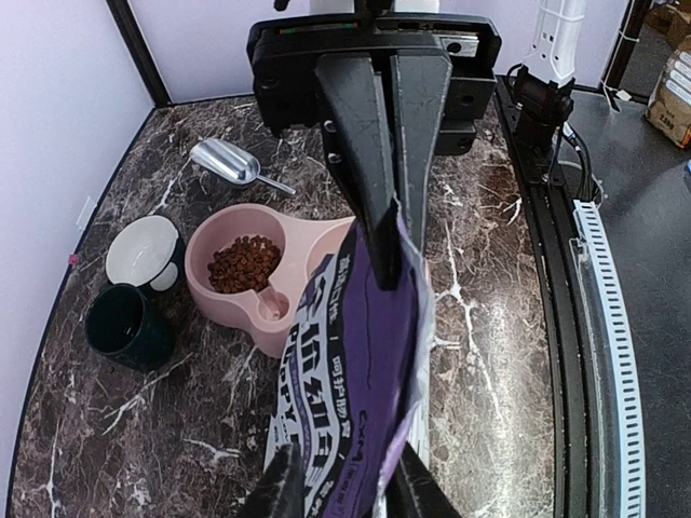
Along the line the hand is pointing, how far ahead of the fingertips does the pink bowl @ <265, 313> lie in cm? 27.0 cm
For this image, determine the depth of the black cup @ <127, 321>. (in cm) 41.1 cm
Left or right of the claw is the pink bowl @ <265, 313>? Left
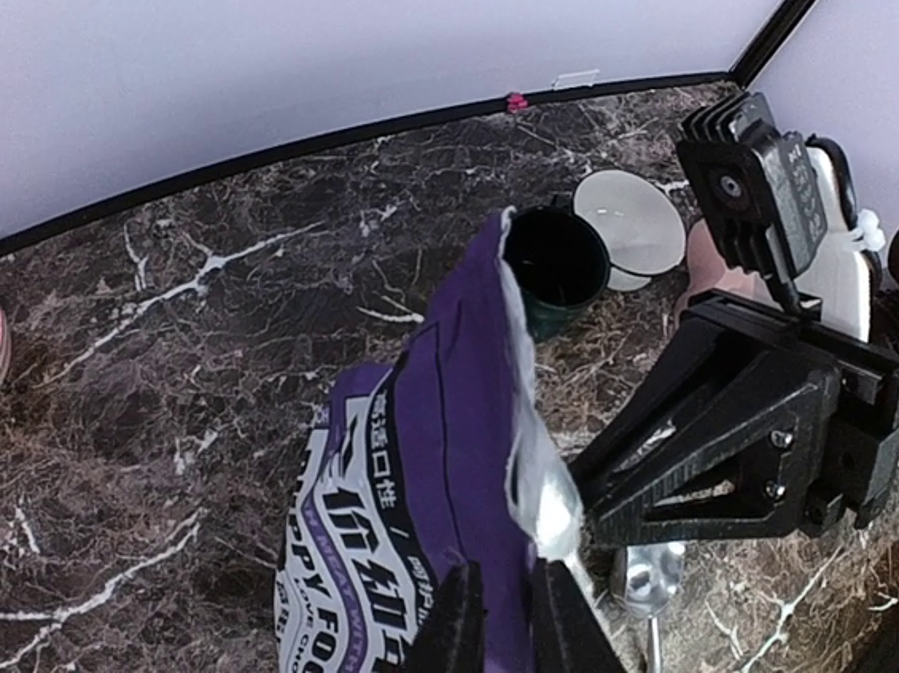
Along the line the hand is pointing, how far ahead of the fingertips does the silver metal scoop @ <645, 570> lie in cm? 18.6 cm
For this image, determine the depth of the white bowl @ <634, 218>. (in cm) 49.9 cm
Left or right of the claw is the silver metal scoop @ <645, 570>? Right
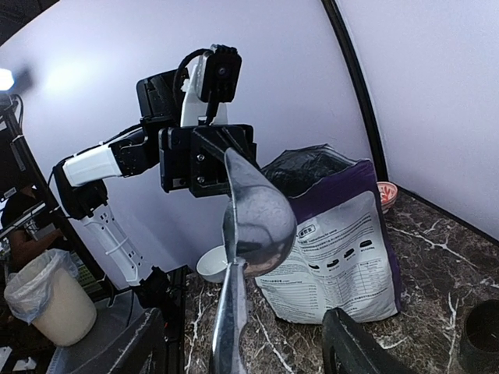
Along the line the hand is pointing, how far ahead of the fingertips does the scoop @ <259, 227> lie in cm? 4.5 cm
